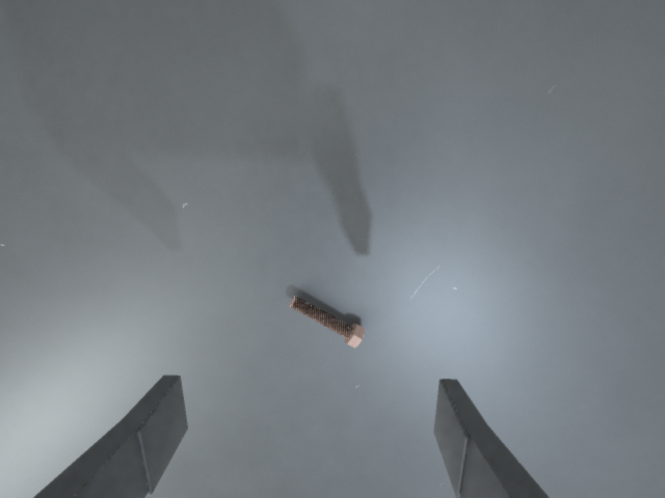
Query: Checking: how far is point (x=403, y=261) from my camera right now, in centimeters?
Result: 18.5 cm
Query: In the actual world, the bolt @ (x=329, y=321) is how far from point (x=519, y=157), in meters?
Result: 0.131 m
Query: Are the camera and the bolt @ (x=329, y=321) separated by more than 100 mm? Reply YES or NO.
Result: YES
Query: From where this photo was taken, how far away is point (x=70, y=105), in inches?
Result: 6.5 in
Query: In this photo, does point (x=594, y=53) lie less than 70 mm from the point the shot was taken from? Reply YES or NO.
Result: NO
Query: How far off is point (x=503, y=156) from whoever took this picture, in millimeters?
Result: 164 mm
